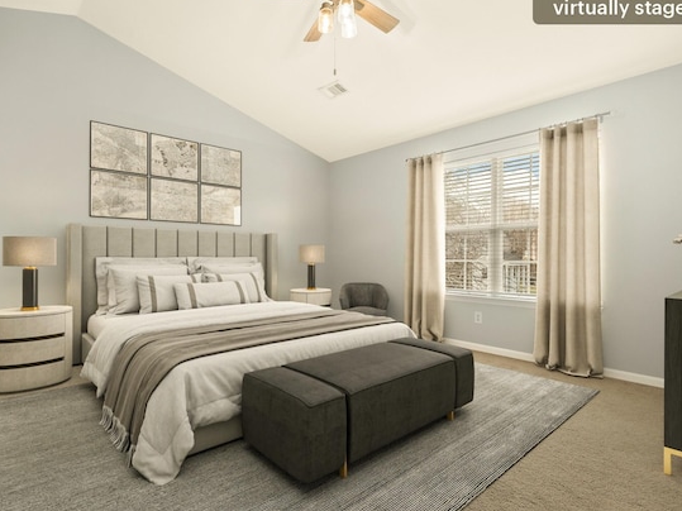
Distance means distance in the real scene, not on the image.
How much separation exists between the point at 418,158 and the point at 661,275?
2592mm

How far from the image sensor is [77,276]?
3367mm

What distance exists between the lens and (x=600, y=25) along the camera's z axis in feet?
9.25

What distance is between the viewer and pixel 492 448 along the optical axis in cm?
209

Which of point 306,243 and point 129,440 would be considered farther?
point 306,243

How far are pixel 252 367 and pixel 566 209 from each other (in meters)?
3.14

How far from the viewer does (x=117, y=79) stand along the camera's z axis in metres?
3.75

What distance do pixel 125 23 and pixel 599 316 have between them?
5.09 m

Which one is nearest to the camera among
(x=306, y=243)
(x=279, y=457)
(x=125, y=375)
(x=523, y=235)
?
(x=279, y=457)

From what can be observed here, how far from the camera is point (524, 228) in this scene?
4011 millimetres

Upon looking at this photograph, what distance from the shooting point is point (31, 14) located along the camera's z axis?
10.8ft

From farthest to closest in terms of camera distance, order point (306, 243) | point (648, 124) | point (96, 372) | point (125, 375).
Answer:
point (306, 243)
point (648, 124)
point (96, 372)
point (125, 375)

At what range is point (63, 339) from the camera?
2.91m

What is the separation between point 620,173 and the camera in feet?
11.0

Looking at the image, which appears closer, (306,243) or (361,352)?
(361,352)

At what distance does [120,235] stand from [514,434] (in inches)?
147

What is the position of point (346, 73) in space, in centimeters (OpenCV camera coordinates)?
(4, -182, 378)

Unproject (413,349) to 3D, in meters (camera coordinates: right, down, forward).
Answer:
(0.45, 0.60, 2.43)

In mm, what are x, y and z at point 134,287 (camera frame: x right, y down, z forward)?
(-1888, 295, 3331)

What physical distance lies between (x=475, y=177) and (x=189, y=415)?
3.79 metres

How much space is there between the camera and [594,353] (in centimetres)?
339

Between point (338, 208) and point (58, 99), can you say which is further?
point (338, 208)

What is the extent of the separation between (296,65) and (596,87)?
2.75m
